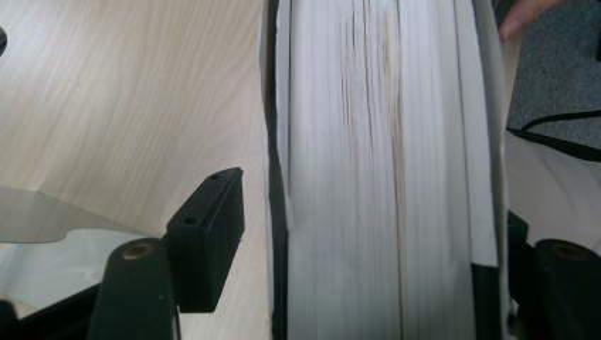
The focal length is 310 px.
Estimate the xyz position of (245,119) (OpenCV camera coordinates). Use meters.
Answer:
(-0.050, -0.047, 0.290)

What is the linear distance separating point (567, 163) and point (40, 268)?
0.528 metres

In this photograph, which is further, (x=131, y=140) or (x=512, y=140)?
(x=512, y=140)

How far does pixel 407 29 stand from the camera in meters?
0.085

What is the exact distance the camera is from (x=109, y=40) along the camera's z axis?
1.024 ft

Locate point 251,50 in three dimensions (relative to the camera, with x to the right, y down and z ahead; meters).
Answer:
(-0.048, -0.120, 0.307)

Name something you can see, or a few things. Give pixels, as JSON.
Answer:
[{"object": "page block", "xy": [376, 170]}]

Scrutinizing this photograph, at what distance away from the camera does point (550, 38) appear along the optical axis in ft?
3.492

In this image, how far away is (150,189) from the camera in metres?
0.278

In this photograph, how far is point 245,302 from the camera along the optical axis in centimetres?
25.4

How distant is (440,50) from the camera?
3.32 inches

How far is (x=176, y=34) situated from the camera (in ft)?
1.023

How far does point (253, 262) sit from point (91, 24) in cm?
29.6

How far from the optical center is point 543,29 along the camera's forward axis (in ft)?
3.518

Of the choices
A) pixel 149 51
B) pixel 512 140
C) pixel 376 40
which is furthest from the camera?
pixel 512 140

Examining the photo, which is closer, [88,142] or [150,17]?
[88,142]

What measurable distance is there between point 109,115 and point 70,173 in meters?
0.065
